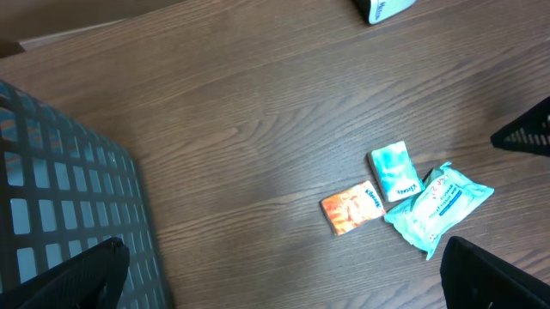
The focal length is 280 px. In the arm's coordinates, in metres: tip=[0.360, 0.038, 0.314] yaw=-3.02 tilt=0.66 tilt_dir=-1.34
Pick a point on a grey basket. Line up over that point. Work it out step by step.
Grey basket: at (73, 196)
Spot straight below the gripper: (293, 221)
Error right in the picture ~ -0.198 m
Error up in the picture ~ 0.025 m
Picture right, in the arm's axes = (cos(yaw), sin(yaw)) = (cos(-3.02), sin(-3.02)) = (-0.993, -0.121)
Picture up, in the arm's axes = (-sin(yaw), cos(yaw)) = (0.121, -0.993)
Move = error right * picture right + error up * picture up = -0.198 * (-0.993, -0.121) + 0.025 * (0.121, -0.993) = (0.200, -0.001) m
New position = tip + move = (0.360, 0.038) + (0.200, -0.001) = (0.560, 0.037) m
Length of the move = sqrt(0.200**2 + (-0.001)**2) = 0.200 m
Already lined up (within 0.02 m)? 0.200 >= 0.02, so no
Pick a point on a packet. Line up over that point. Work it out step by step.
Packet: at (426, 215)
Spot straight below the gripper: (293, 221)
Error right in the picture ~ 0.176 m
Error up in the picture ~ 0.010 m
Picture right, in the arm's axes = (cos(yaw), sin(yaw)) = (cos(-3.02), sin(-3.02)) = (-0.993, -0.121)
Picture up, in the arm's axes = (-sin(yaw), cos(yaw)) = (0.121, -0.993)
Move = error right * picture right + error up * picture up = 0.176 * (-0.993, -0.121) + 0.010 * (0.121, -0.993) = (-0.174, -0.031) m
New position = tip + move = (0.360, 0.038) + (-0.174, -0.031) = (0.186, 0.007) m
Length of the move = sqrt((-0.174)**2 + (-0.031)**2) = 0.177 m
Already lined up (within 0.02 m)? 0.177 >= 0.02, so no
